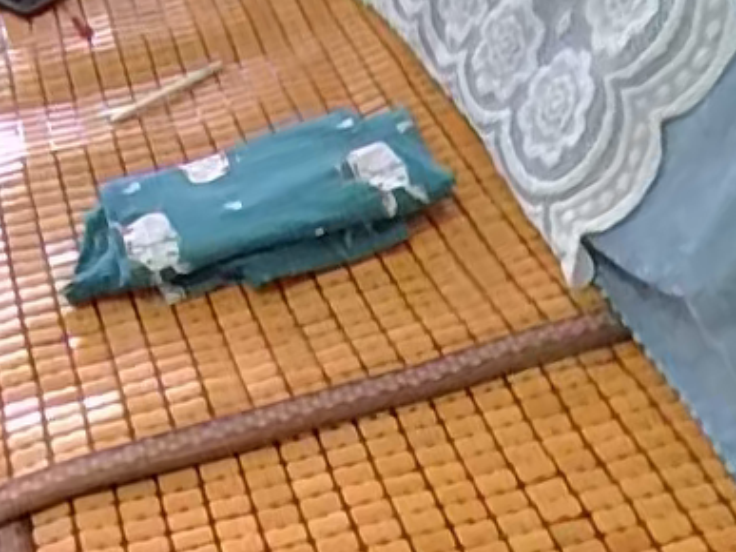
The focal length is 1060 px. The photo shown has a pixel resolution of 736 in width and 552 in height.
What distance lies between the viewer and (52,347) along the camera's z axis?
803 mm

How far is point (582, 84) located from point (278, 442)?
36.5 centimetres

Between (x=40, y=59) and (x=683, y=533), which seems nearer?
(x=683, y=533)

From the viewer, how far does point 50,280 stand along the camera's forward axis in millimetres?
845

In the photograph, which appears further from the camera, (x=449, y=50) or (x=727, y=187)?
(x=449, y=50)

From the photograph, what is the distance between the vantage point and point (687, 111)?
2.524 ft

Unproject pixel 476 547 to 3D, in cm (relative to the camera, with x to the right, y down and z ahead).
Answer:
(6.9, 17.3, 67.4)

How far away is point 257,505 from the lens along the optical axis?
2.279 ft

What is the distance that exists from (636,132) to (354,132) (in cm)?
24.7

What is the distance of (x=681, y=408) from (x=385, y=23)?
1.838 ft

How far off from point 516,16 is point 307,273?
0.290m

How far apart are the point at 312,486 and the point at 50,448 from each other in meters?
0.187

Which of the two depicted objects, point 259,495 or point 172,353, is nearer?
point 259,495

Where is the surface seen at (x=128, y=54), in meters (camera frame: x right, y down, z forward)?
(-0.247, -0.227, 1.096)

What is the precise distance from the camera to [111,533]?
673mm

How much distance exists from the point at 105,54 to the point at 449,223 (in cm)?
43.2

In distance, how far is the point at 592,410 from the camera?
2.493ft

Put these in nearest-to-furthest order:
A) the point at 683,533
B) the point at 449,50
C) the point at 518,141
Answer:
the point at 683,533 → the point at 518,141 → the point at 449,50

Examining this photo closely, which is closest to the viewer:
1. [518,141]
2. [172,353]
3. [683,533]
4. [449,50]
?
[683,533]

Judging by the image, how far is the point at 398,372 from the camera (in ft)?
2.534

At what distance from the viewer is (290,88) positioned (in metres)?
1.070

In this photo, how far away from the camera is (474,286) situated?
847 mm

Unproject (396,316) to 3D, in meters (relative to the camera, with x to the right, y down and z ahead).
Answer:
(0.021, 0.032, 0.817)
